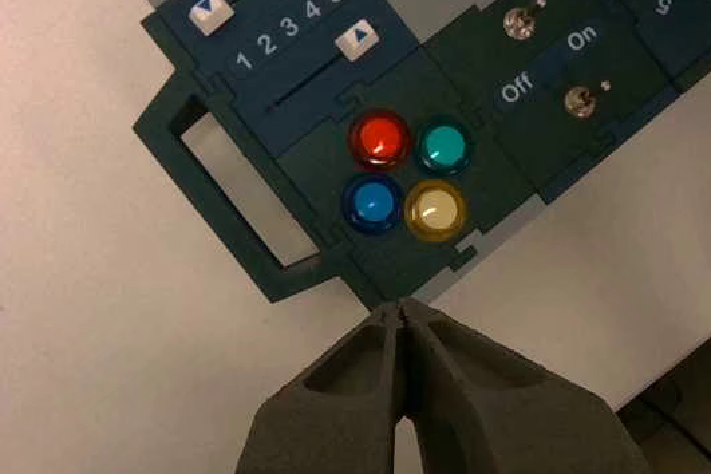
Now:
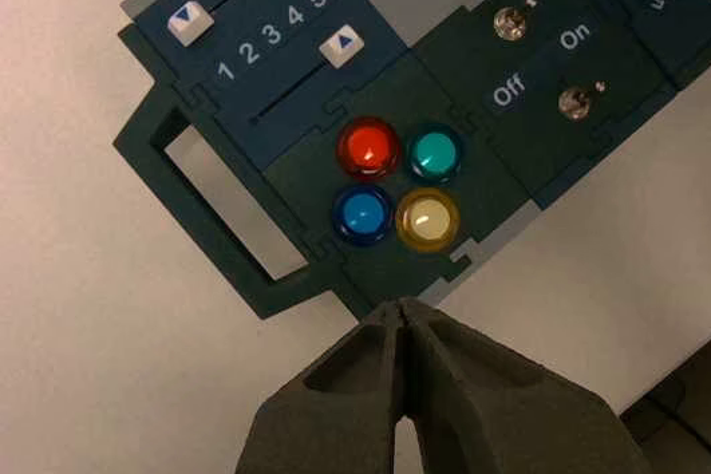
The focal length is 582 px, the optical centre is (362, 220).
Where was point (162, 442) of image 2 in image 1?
[167, 426]
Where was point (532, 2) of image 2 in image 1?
[541, 2]
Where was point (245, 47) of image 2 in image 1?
[264, 38]
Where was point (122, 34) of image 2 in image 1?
[145, 22]
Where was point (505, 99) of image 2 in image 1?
[513, 96]
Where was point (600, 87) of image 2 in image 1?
[605, 87]
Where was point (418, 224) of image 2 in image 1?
[426, 214]
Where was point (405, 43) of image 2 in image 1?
[417, 39]
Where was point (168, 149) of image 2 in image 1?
[184, 136]
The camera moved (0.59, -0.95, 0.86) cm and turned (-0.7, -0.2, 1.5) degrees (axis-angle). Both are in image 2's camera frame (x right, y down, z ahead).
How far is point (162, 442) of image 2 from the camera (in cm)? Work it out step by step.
In image 1: (167, 426)
Lens distortion: small
Without the rotation = (167, 426) rotated by (0.7, 0.2, -1.5) degrees = (175, 423)
Disparity in y = 423 − 442 = -19 px
Pixels from centre = 423 − 220 = 203 px
Depth = (focal length × move down − pixels from centre × move ahead) / disparity = (582 × (-0.95) − 203 × 0.86) / (-19) = (-552.9 − 174.58) / (-19) = -727.48 / (-19) = 38.3 cm
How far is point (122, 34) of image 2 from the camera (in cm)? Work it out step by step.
In image 1: (145, 22)
Lens distortion: small
Without the rotation = (145, 22) rotated by (0.7, 0.2, -1.5) degrees = (141, 20)
Disparity in x = 141 − 122 = 19 px
Pixels from centre = 141 − 362 = -221 px
Depth = (focal length × move right − pixels from centre × move ahead) / disparity = (582 × 0.59 − (-221) × 0.86) / 19 = (343.38 − (-190.06)) / 19 = 533.44 / 19 = 28.1 cm
